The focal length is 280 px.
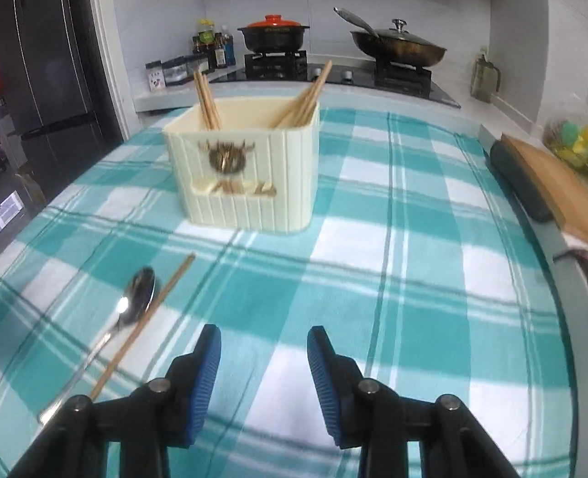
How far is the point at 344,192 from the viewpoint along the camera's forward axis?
385 mm

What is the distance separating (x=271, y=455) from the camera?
0.154 m

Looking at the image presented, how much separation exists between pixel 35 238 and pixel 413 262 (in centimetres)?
56.7

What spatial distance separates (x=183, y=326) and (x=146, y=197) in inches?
9.68

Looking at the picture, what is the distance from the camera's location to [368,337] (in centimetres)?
22.7

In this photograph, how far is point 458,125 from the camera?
0.574 m

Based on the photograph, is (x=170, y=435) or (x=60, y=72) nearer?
(x=170, y=435)

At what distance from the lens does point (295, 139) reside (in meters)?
0.245

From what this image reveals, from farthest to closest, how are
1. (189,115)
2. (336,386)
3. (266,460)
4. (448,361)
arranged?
(189,115) → (448,361) → (266,460) → (336,386)

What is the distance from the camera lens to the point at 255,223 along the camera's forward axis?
317 mm

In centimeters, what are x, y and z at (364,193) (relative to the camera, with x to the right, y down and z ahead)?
(10.0, -6.5, 38.6)

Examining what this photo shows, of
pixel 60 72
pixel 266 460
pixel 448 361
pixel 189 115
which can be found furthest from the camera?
pixel 60 72

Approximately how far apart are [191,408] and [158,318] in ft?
0.651

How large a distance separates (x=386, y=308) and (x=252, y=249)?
0.154 meters

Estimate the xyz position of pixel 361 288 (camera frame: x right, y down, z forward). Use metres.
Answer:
(0.066, 0.048, 0.266)

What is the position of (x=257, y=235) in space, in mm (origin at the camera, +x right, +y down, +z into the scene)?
(-42, -4, 321)

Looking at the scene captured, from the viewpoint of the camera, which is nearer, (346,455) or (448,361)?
(346,455)

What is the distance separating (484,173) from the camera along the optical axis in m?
0.465

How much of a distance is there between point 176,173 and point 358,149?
33.4 cm

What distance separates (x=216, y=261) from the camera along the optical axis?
291 mm

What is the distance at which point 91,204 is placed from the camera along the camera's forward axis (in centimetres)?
38.3

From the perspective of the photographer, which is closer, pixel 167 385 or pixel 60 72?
pixel 167 385

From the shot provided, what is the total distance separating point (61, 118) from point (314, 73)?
1.000 meters
